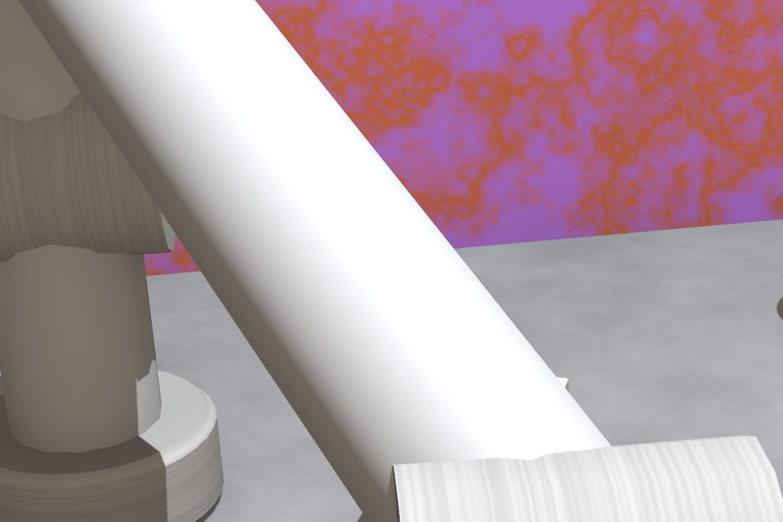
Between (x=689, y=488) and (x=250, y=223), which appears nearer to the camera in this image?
(x=689, y=488)

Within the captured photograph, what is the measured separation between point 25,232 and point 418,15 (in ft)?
0.986

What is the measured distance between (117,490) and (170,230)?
0.091 m

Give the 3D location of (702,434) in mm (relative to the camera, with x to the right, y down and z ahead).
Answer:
(119, 66, 680)

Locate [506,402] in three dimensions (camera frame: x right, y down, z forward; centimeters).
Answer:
(2.5, 3.1, 38.7)

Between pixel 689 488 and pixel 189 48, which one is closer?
pixel 689 488

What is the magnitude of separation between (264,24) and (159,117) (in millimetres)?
42

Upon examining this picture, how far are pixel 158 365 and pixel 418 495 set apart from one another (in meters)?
0.419

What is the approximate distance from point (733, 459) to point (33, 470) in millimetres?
311

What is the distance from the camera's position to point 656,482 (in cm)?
36.4

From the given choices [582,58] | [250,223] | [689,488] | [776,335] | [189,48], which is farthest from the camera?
[582,58]

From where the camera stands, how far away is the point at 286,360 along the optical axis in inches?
16.44

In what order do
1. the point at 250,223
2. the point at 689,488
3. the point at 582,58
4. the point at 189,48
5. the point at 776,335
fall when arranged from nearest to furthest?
1. the point at 689,488
2. the point at 250,223
3. the point at 189,48
4. the point at 776,335
5. the point at 582,58

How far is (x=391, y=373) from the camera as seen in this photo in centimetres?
39.5

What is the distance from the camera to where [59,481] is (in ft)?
1.990

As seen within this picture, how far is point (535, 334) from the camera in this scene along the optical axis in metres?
0.776

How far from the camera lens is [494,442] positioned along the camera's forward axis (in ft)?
1.247

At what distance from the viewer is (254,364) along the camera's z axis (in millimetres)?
765

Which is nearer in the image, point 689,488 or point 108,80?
point 689,488

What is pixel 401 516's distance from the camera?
1.181 feet

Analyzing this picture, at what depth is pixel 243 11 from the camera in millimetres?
474

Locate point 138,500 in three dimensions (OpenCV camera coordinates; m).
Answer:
(-0.088, 0.083, 0.613)

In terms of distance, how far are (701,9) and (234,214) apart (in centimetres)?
46.4
